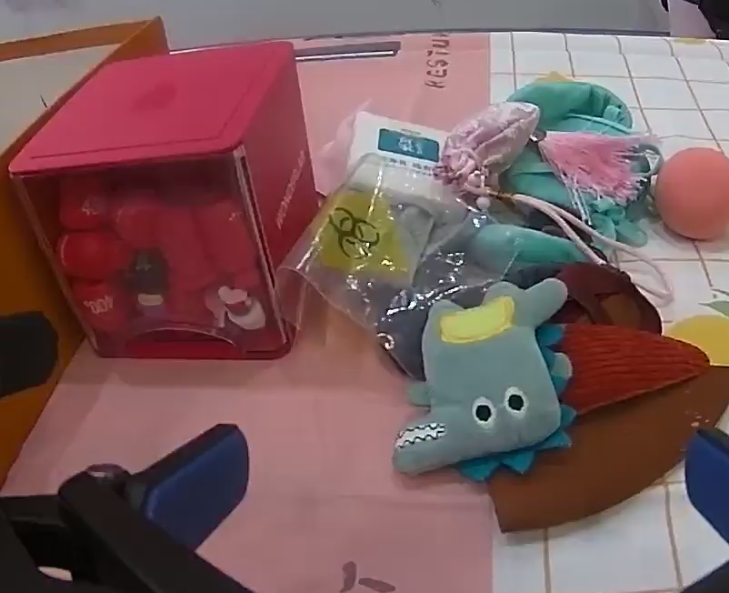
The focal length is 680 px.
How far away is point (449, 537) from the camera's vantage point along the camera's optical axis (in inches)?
10.04

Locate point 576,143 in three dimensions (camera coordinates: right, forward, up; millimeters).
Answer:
(126, 390, 92)

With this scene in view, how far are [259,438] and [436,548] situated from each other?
96mm

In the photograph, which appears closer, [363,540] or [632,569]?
[632,569]

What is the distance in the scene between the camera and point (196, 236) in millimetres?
300

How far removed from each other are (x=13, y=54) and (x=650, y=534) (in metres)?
0.52

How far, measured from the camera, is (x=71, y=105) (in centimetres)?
32.2

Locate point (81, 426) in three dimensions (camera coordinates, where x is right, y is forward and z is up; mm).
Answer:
(-144, 320, -65)

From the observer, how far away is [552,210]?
0.34 metres

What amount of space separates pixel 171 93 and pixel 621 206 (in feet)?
0.81

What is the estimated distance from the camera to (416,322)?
0.31 m

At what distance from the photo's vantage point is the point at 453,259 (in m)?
0.33

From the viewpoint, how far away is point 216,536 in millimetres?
268

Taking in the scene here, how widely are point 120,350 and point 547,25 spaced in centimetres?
162.8

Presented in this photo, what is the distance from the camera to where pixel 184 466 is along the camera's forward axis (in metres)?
0.12

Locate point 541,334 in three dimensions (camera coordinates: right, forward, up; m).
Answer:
(0.076, 0.289, -0.017)

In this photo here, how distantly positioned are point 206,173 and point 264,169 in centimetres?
2.9

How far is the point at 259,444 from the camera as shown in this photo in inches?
11.83

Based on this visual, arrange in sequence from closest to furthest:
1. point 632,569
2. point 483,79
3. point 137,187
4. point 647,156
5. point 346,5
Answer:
1. point 632,569
2. point 137,187
3. point 647,156
4. point 483,79
5. point 346,5

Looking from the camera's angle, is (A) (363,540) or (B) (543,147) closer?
(A) (363,540)

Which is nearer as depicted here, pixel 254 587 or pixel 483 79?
pixel 254 587

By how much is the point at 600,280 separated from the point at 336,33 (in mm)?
1647

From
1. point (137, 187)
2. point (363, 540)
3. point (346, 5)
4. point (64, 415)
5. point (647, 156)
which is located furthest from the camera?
point (346, 5)
